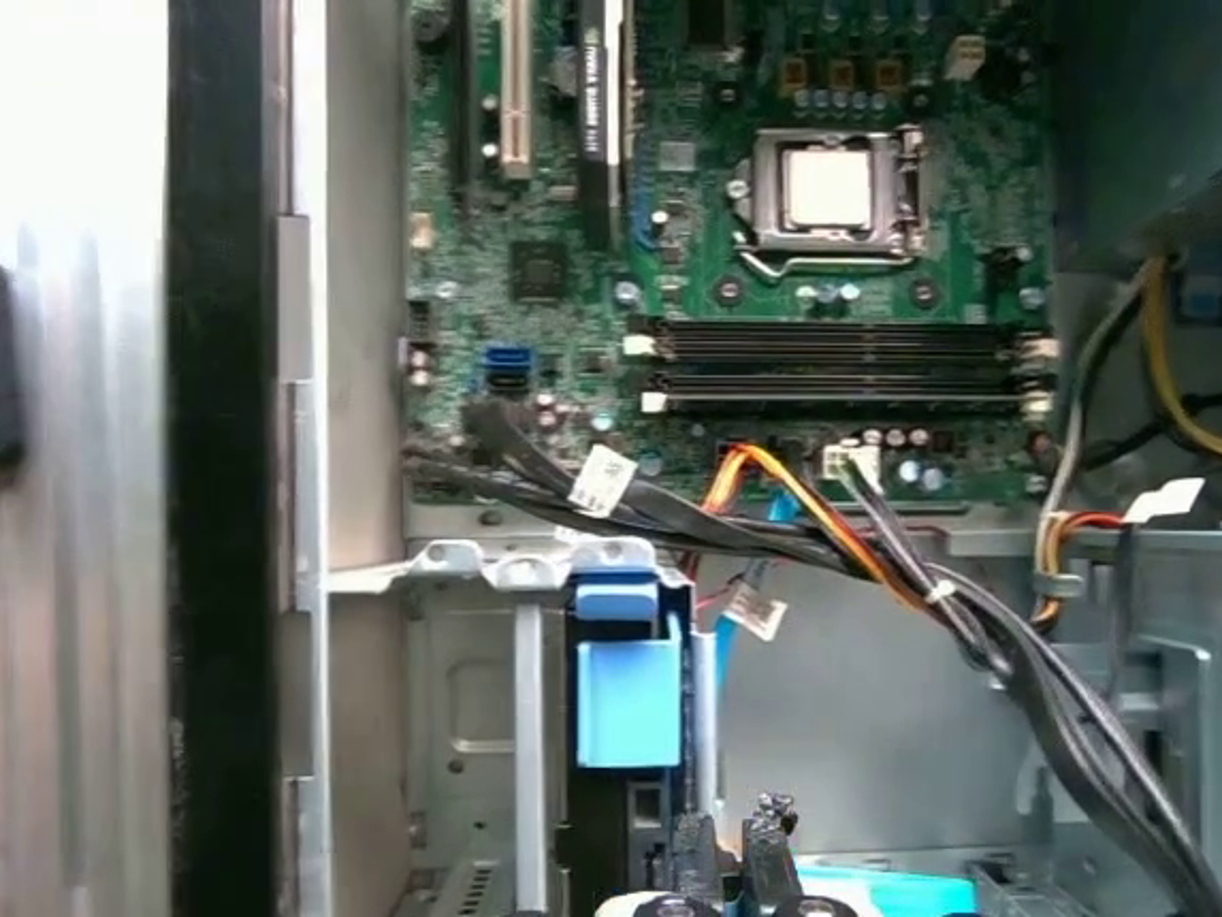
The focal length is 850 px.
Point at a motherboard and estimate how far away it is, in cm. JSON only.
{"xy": [709, 224], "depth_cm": 31.8}
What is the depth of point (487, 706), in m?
0.326
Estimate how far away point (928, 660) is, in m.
0.342
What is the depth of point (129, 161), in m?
0.320
